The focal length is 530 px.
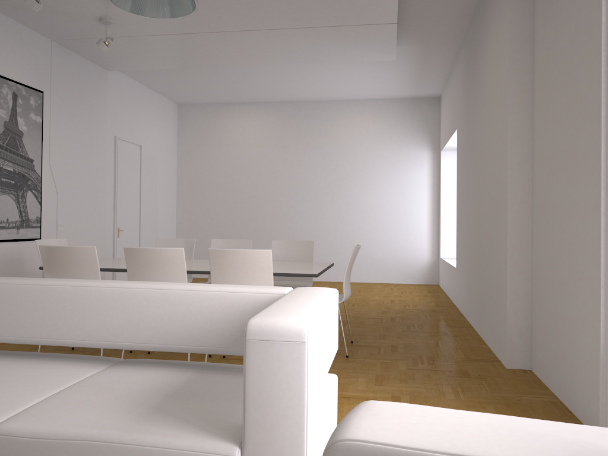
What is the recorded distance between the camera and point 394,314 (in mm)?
6529

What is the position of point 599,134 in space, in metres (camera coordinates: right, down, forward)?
(1.56, -0.44, 2.79)

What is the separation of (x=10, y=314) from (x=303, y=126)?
8408 mm

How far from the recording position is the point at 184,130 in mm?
10651

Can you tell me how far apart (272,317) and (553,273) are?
273 cm

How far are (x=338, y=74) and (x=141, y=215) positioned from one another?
4104mm

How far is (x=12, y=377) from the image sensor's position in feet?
6.46

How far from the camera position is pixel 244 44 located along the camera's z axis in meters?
6.53

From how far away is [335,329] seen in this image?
206 centimetres

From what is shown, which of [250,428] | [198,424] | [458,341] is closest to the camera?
[250,428]

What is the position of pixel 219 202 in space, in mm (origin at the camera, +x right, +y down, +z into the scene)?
(-1678, -284, 10511)

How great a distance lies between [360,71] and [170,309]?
22.3 feet

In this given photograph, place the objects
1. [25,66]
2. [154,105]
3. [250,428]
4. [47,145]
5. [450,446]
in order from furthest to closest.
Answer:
[154,105] → [47,145] → [25,66] → [250,428] → [450,446]

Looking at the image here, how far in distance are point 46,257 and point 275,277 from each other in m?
2.41

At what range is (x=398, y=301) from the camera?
7.58 metres

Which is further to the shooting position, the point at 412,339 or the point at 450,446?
the point at 412,339

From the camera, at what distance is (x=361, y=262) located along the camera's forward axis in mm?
10036

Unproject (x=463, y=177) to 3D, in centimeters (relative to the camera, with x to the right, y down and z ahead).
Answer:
(201, -50, 664)

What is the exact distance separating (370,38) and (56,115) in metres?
3.97

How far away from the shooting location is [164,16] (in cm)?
293

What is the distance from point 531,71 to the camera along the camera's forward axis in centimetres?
411

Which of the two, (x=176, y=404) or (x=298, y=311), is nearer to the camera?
(x=298, y=311)

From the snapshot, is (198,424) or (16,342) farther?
(16,342)
